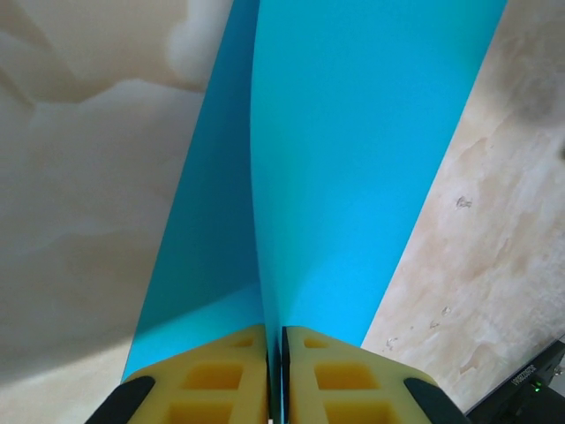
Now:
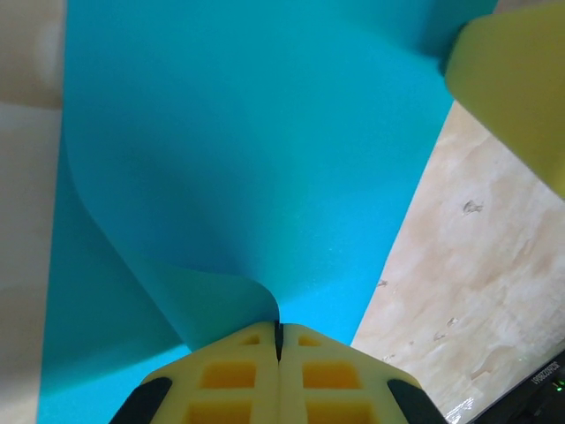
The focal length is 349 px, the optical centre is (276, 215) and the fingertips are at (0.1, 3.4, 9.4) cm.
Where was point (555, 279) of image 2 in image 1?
[531, 279]
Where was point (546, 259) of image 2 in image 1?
[522, 258]
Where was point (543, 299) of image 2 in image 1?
[521, 297]
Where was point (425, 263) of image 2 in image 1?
[425, 250]
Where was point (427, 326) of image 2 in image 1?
[425, 312]
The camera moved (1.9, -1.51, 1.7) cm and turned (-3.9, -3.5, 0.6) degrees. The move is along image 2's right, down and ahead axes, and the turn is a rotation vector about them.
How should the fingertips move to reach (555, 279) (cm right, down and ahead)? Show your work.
Match in image 1: (531, 279)
Lens distortion: small
Corrected for the turn = (531, 279) rotated by (3.9, 3.5, -0.6) degrees = (563, 254)
Shift in y = 254 - 279 = -25 px
Pixels from centre = 254 - 215 = 39 px
Depth = (focal length × move down - pixels from centre × move ahead) / shift = (349 × (-1.51) - 39 × 1.7) / (-25) = (-526.99 - 66.3) / (-25) = -593.29 / (-25) = 23.7 cm
Right of the camera ≈ 19.3 cm
Down from the camera ≈ 4.5 cm
Offset = (right, down, depth) - fingertips = (19.3, 4.5, 23.7) - (0.1, 3.4, 9.4) = (19.2, 1.1, 14.3) cm
Between the fingers? no
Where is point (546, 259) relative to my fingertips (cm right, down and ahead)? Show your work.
Match in image 1: (522, 258)
Lens distortion: small
Corrected for the turn = (522, 258) rotated by (3.9, 3.5, -0.6) degrees = (554, 233)
Shift in y = 233 - 259 = -26 px
Pixels from centre = 233 - 215 = 18 px
Depth = (focal length × move down - pixels from centre × move ahead) / shift = (349 × (-1.51) - 18 × 1.7) / (-26) = (-526.99 - 30.6) / (-26) = -557.59 / (-26) = 21.4 cm
Right of the camera ≈ 16.8 cm
Down from the camera ≈ 2.8 cm
Offset = (right, down, depth) - fingertips = (16.8, 2.8, 21.4) - (0.1, 3.4, 9.4) = (16.7, -0.6, 12.0) cm
Between the fingers? no
